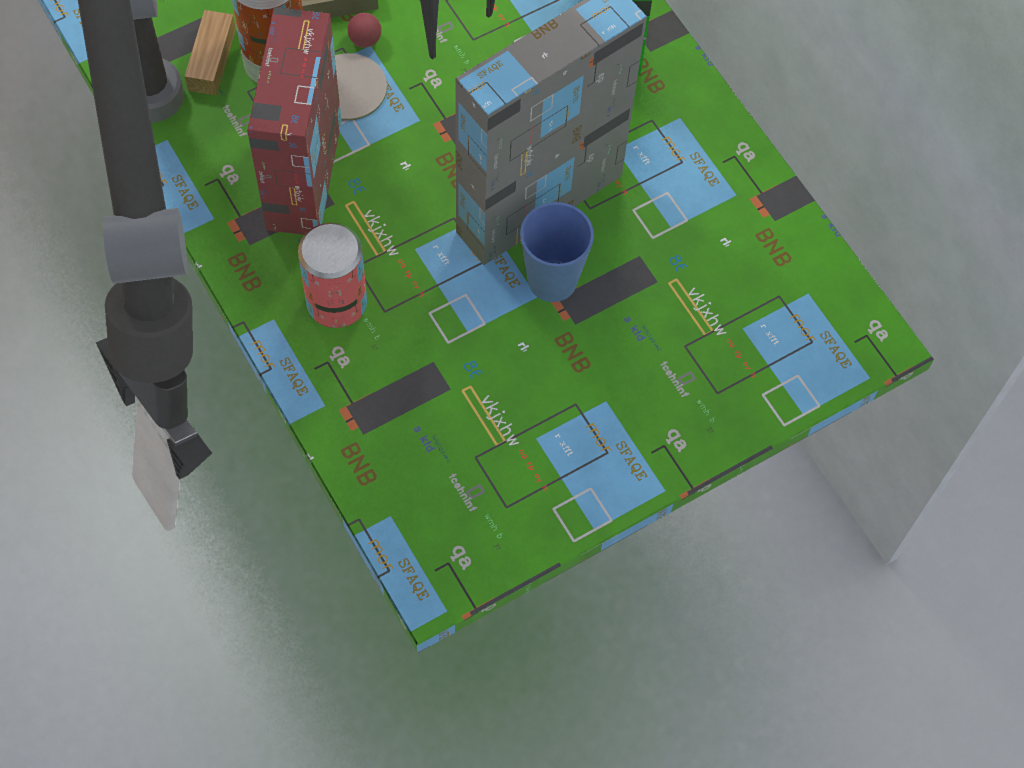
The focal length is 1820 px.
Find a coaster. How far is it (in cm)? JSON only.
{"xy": [359, 85], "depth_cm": 209.9}
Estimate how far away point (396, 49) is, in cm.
212.6
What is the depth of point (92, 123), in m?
3.126
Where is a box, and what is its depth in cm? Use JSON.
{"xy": [295, 120], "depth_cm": 184.0}
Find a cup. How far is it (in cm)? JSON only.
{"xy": [555, 244], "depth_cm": 198.6}
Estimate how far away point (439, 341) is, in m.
1.968
